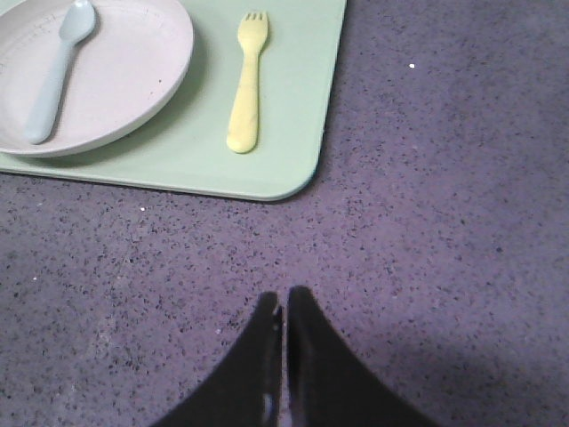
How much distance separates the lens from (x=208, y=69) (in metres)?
0.37

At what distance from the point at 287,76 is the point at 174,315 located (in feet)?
0.68

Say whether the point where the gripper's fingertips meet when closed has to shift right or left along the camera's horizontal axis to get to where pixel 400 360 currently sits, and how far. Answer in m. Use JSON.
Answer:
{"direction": "right", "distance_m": 0.063}

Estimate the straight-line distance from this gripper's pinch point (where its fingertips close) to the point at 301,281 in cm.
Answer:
15.7

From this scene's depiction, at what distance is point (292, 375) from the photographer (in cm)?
9.8

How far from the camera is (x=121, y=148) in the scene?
1.098ft

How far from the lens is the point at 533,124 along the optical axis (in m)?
0.32

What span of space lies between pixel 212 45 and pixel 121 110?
100 mm

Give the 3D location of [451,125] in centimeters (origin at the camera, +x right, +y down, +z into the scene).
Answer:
(12.4, -5.7, 32.3)

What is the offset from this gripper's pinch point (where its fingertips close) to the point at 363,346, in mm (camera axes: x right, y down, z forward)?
(43, 49, 133)

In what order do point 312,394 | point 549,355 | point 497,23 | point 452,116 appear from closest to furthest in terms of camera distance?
point 312,394 < point 549,355 < point 452,116 < point 497,23

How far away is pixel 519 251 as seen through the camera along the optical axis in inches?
10.65

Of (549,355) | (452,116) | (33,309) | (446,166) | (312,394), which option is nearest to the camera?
(312,394)

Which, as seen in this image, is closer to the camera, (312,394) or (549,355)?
(312,394)

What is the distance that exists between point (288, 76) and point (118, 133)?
141mm

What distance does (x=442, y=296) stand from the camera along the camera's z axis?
0.854 ft

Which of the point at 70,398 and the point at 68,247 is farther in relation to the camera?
the point at 68,247

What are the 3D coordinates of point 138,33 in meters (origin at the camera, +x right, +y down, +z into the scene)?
(-0.128, -0.151, 0.394)

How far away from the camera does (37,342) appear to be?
267mm

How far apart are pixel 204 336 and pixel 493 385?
0.531 ft

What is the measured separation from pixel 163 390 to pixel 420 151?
0.23 meters

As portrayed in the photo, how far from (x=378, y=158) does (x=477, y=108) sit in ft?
0.29

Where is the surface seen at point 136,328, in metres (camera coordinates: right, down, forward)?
(-0.088, 0.076, 0.266)

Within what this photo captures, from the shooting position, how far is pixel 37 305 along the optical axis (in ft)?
0.92

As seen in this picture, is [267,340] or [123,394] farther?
[123,394]

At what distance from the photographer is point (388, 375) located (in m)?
0.24

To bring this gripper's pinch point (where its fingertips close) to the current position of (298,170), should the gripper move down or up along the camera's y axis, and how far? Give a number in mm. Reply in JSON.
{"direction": "up", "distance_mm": 55}
